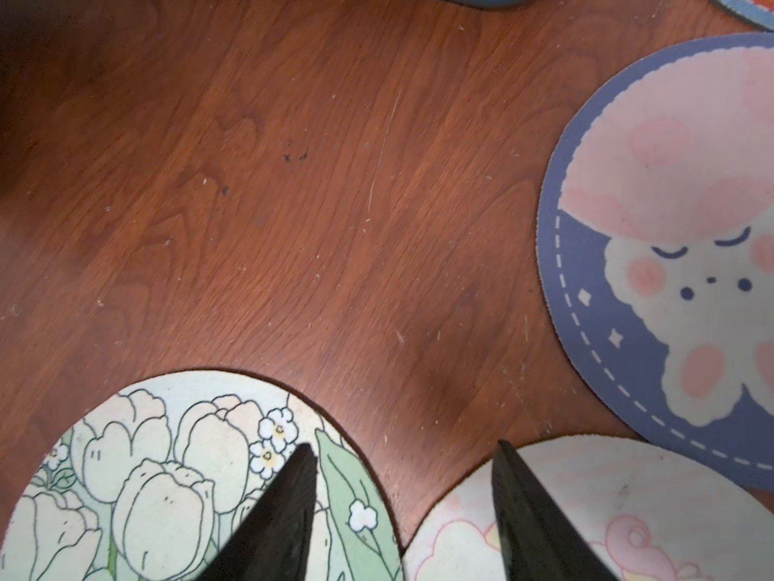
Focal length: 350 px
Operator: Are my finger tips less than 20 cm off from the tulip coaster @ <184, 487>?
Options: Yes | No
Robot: Yes
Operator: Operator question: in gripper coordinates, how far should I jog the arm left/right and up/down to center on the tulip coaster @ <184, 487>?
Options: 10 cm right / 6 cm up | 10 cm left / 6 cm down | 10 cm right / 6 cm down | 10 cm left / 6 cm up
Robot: 10 cm left / 6 cm down
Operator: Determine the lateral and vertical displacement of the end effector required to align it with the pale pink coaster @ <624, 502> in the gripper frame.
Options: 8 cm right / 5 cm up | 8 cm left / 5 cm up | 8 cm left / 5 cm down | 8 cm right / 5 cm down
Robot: 8 cm right / 5 cm down
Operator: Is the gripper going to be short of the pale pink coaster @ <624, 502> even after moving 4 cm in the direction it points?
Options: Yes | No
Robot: No
